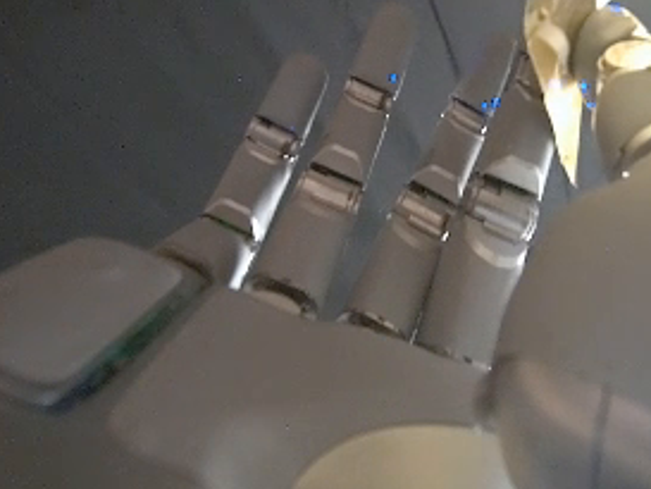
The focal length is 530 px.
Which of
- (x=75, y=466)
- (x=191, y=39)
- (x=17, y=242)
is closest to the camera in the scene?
(x=75, y=466)

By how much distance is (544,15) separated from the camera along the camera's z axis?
0.345ft

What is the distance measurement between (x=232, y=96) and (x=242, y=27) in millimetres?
70

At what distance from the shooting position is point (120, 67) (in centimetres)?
54.3

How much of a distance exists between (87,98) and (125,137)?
0.05 m

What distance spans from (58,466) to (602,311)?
0.05m

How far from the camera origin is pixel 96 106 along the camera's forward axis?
562 millimetres

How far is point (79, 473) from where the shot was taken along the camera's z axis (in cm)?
5.7

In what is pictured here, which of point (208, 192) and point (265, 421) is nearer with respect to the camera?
point (265, 421)

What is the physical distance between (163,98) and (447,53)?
0.32 meters

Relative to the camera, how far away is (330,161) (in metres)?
0.13

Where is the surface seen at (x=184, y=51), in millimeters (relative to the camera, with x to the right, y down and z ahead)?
(-135, -179, 545)

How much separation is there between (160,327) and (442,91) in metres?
0.60

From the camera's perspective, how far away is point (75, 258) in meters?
0.08

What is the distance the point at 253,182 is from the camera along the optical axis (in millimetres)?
134

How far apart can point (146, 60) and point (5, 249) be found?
10.06 inches

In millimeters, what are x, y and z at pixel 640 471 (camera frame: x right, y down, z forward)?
(27, 18, 44)

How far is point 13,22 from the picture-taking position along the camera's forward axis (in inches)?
19.89

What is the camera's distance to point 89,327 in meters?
0.07

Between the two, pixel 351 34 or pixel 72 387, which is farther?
pixel 351 34

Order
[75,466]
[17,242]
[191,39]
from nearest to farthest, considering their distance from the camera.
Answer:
[75,466] → [191,39] → [17,242]

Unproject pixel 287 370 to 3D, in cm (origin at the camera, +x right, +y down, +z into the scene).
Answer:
(-0.4, 1.4, 6.8)
